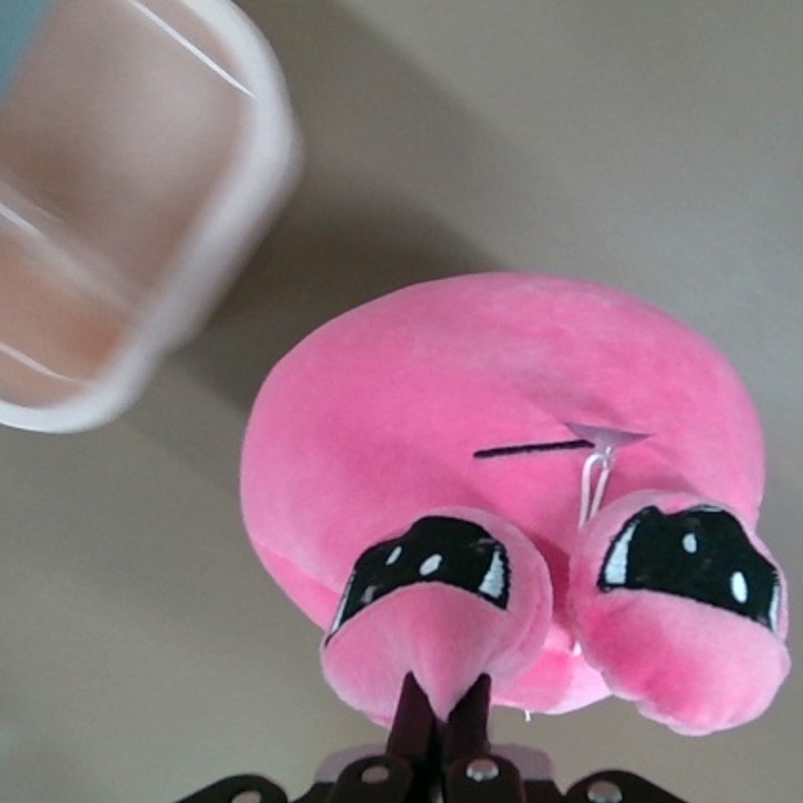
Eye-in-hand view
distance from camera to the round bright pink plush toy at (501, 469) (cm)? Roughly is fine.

Around 21 cm.

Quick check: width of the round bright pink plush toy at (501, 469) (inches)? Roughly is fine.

Roughly 7 in.

